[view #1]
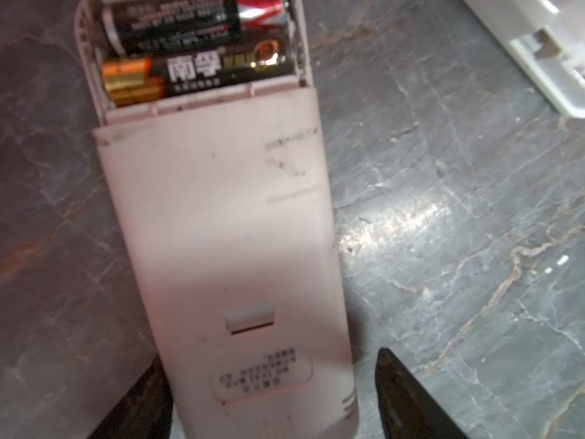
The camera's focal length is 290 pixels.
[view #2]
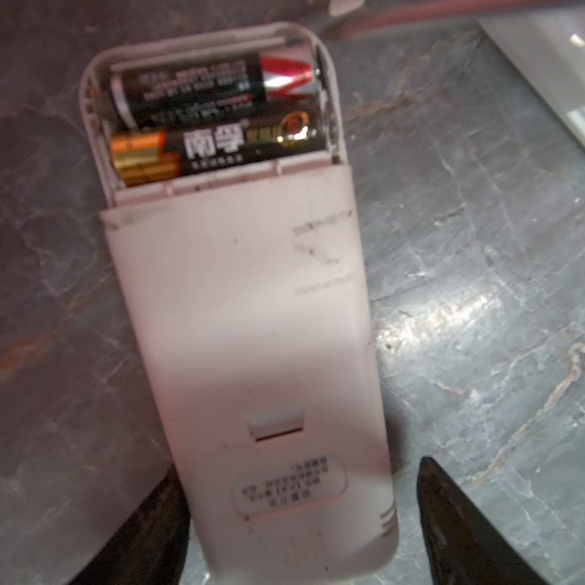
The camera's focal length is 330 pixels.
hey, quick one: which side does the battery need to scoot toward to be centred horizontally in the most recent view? right
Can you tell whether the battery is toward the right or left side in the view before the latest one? left
